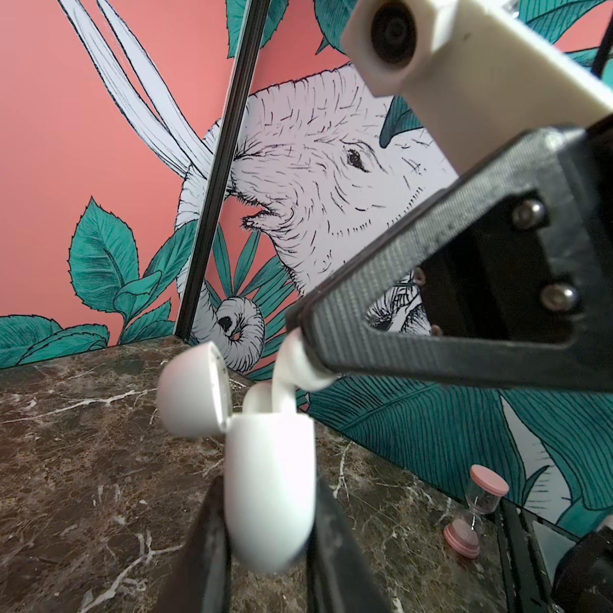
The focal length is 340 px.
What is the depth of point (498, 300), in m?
0.10
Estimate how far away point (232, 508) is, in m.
0.07
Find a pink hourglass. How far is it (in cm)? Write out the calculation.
Pixel: (487, 488)
Edges: (457, 551), (493, 471)
Size in the image = √((493 − 457)² + (551 − 471)²) = 88 px
True size ≈ 11.1 cm
Distance from the camera = focal length × true size ÷ size in the image = 340 × 11.1 ÷ 88 = 42.9 cm
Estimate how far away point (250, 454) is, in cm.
7.2
